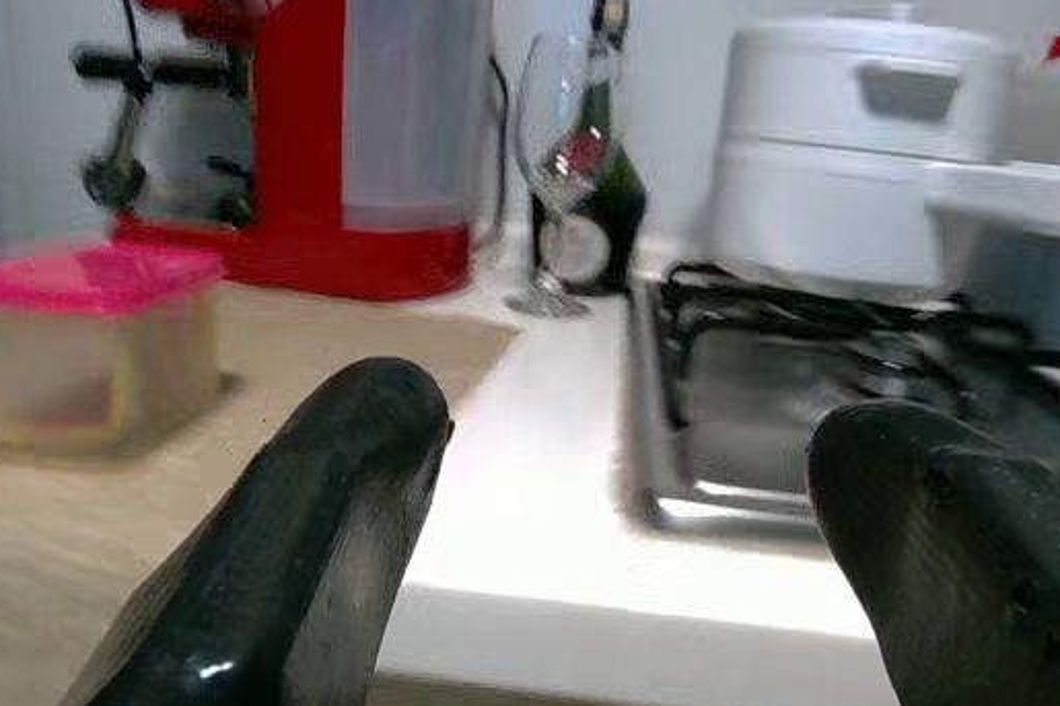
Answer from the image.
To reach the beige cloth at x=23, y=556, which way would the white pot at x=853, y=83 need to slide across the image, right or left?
left
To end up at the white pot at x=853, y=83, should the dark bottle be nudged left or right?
right
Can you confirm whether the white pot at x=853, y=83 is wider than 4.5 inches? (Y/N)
N
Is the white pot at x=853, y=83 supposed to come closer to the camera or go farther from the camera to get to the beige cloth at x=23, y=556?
closer
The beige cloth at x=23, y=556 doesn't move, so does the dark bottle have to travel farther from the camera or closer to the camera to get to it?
closer
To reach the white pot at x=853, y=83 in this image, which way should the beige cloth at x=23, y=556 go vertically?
up
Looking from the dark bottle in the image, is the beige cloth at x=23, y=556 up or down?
down
